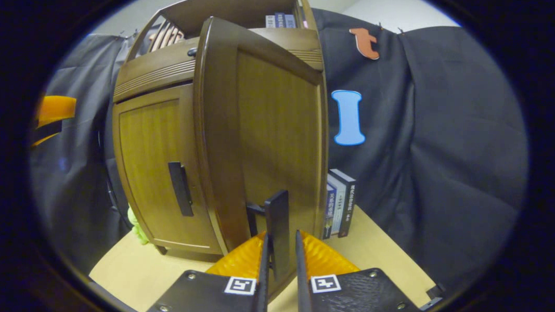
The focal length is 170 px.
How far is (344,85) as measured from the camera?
0.714 metres

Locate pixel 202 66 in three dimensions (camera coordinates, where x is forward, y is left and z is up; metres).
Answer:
(0.110, 0.062, 0.085)

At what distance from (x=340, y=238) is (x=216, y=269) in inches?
23.82

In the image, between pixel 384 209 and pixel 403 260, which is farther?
pixel 384 209

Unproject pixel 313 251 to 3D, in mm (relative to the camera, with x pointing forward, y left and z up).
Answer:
(101, -26, -78)

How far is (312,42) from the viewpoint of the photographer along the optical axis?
11.64 inches

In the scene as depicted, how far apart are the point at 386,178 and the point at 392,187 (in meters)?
0.092

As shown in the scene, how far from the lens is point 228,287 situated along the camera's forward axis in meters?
0.055

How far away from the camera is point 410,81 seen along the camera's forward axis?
673 mm

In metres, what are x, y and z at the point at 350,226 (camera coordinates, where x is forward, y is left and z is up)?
(0.596, -0.309, -0.335)

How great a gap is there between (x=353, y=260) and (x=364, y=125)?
2.236ft

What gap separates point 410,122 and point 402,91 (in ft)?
0.684

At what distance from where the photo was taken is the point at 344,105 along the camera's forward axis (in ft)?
2.379

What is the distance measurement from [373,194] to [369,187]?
0.067 meters

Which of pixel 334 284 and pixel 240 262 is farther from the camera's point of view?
pixel 240 262

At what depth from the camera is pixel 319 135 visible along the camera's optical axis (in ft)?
1.123

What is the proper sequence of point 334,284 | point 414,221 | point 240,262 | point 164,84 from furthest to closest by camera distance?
point 414,221 → point 164,84 → point 240,262 → point 334,284

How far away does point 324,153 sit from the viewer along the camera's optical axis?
0.354 m

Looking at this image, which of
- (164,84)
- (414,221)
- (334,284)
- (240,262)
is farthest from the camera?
(414,221)

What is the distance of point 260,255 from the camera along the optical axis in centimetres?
9.9

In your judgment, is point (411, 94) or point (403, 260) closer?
point (403, 260)

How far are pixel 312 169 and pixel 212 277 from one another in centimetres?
29.2

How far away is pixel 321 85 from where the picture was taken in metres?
0.320
